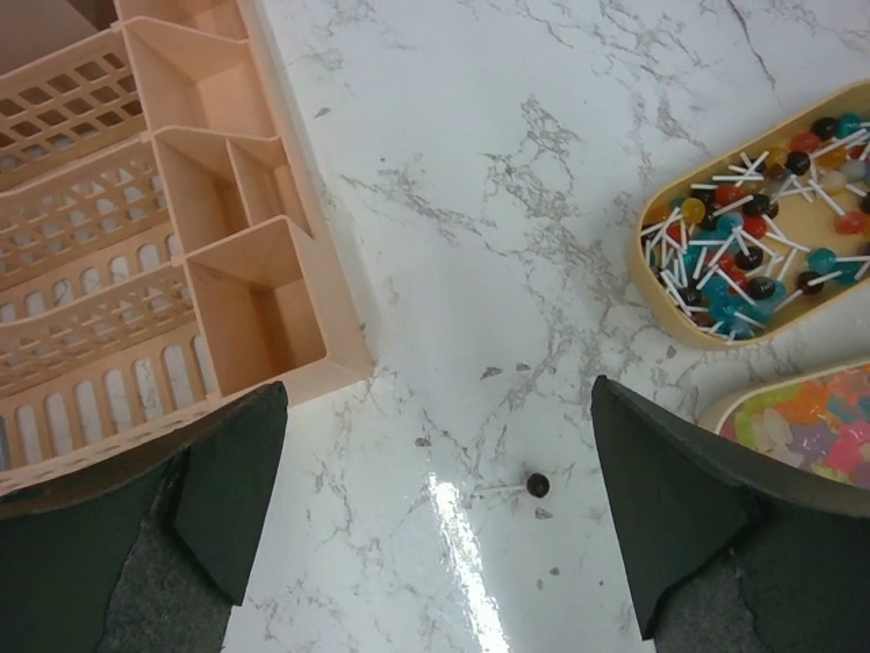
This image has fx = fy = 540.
the tan tray at 805,223 left-right relation to gripper - right
tool tip to the tan tray at 805,223 along axis - 0.176 meters
